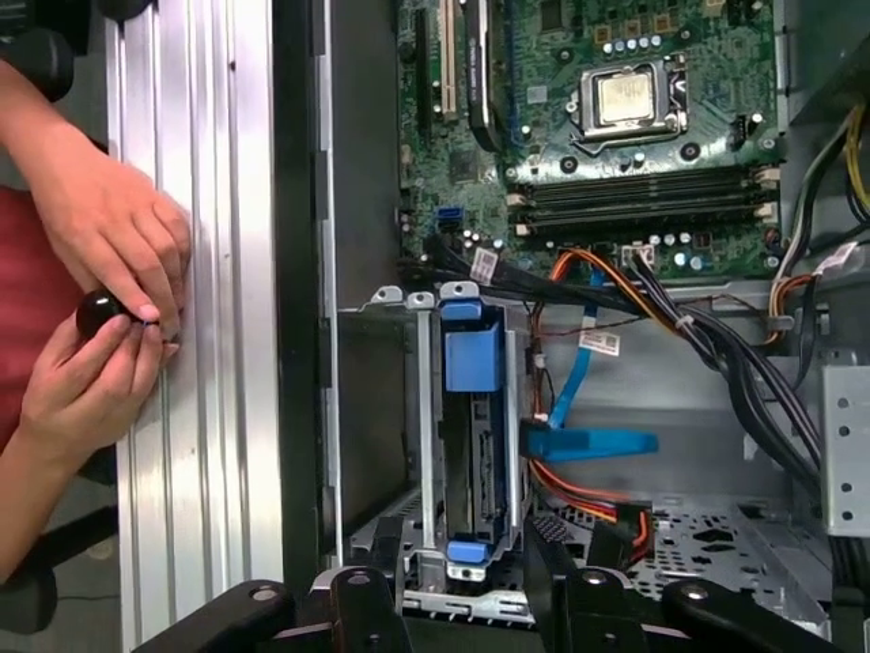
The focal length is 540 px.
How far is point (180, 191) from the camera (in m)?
0.477
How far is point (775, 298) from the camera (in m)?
0.307
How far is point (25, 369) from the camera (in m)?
0.546
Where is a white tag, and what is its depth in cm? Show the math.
Location: (596, 340)
Edge pixels: (581, 337), (619, 346)
Span in pixels = √((619 - 581)² + (346 - 337)²) = 39 px
Physical span ≈ 2.4 cm
Distance = focal length × physical span / span in pixels = 540 × 2.4 / 39 = 33.2 cm
